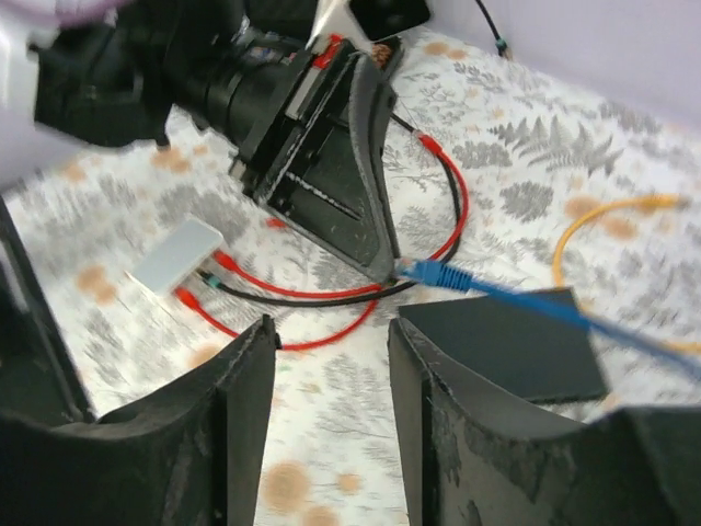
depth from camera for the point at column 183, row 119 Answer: About 0.743 m
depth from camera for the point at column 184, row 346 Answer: About 0.484 m
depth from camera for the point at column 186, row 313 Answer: About 0.511 m
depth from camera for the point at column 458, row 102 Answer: About 0.664 m
